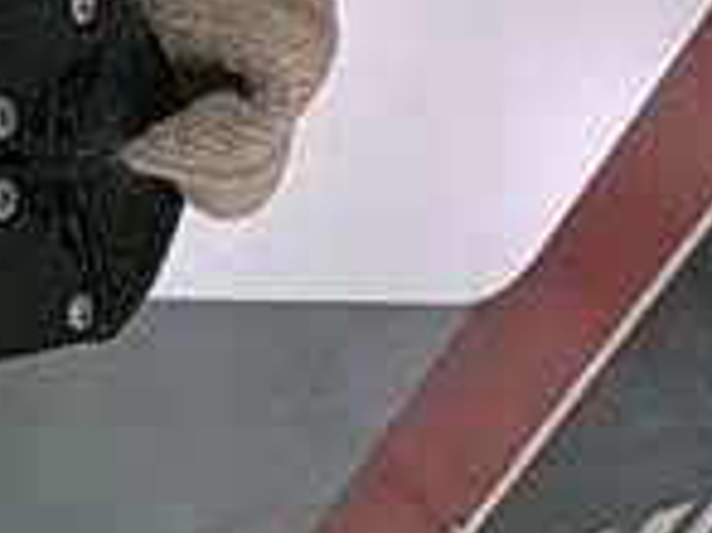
Q: Please identify which of point <418, 312> and point <661, 293> is nearest the camera.
A: point <418, 312>
Q: What's the z-distance of point <142, 491> from the camera? Report lengths in feet. Leave out the unit.
A: 7.0
Q: What distance is there between point <661, 293> and point <142, 491>? Report lengths in feet. Leave out the unit.
A: 5.7
Q: Is point <138, 341> more distant from the camera than 2.6 feet?
A: Yep.
Q: In this picture, how far from the camera is point <569, 433>? Report lengths in feet. Leave out the unit.
A: 11.5
Q: Is point <365, 239> in excess of 0.8 feet from the lens?
A: Yep.
Q: What depth would a depth sensor at the camera report for point <622, 176>? Report lengths in feet. Leave out the unit.
A: 8.1
Q: Estimate the real-world distance between point <418, 312> and point <622, 176>. Report lengths in feet. Leave out the unit.
A: 2.0
